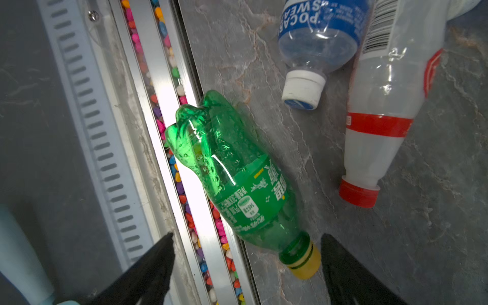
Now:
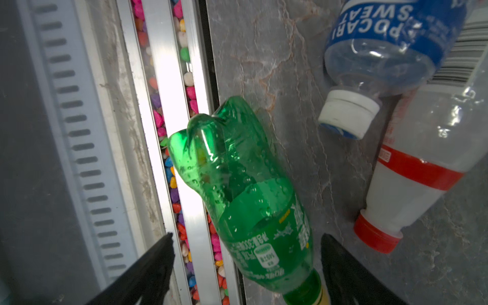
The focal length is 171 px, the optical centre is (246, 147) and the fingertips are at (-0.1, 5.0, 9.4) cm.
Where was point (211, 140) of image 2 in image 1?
[195, 122]
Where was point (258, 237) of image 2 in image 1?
[238, 191]
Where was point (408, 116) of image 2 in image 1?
[356, 83]
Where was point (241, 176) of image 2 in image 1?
[220, 144]
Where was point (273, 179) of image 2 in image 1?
[247, 146]
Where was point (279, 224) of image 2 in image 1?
[254, 179]
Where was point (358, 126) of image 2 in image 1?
[309, 95]
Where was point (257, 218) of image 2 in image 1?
[236, 176]
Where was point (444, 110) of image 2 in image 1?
[380, 70]
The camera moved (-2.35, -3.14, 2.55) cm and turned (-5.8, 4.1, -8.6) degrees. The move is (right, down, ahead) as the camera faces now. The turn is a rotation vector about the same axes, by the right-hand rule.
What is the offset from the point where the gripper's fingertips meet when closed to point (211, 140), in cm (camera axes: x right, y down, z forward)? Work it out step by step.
Same point in image 1: (195, 122)
Lens distortion: small
With the camera's turn undone = (195, 122) rotated by (5.8, -4.1, 8.6) degrees = (186, 95)
Shift in y = 95 − 140 = -45 px
Pixels from centre = 95 − 147 = -52 px
Depth = (focal length × move down − pixels from centre × move ahead) ÷ shift = (171 × (-3.14) − (-52) × 2.55) ÷ (-45) = (-536.94 − (-132.6)) ÷ (-45) = -404.34 ÷ (-45) = 9.0 cm
Right of the camera = (x − centre x) × depth ÷ focal length = (211 − 246) × 9.0 ÷ 171 = -1.8 cm
Down from the camera = (y − centre y) × depth ÷ focal length = (140 − 147) × 9.0 ÷ 171 = -0.4 cm
Offset = (right, down, depth) − fingertips = (-1.8, -0.4, 9.0) − (-0.1, 5.0, 9.4) = (-1.7, -5.4, -0.4) cm
Would the fingertips close on that exact spot? no
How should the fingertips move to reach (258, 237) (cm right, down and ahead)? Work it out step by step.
Same point in image 1: (238, 191)
Lens distortion: small
With the camera's turn undone = (238, 191) rotated by (5.8, -4.1, 8.6) degrees = (221, 171)
Shift in y = 171 − 237 = -66 px
Pixels from centre = 171 − 147 = 24 px
Depth = (focal length × move down − pixels from centre × move ahead) ÷ shift = (171 × (-3.14) − 24 × 2.55) ÷ (-66) = (-536.94 − 61.2) ÷ (-66) = -598.14 ÷ (-66) = 9.1 cm
Right of the camera ≈ 0.6 cm
Down from the camera ≈ 4.5 cm
Offset = (right, down, depth) − fingertips = (0.6, 4.5, 9.1) − (-0.1, 5.0, 9.4) = (0.7, -0.5, -0.3) cm
Would the fingertips close on that exact spot? yes
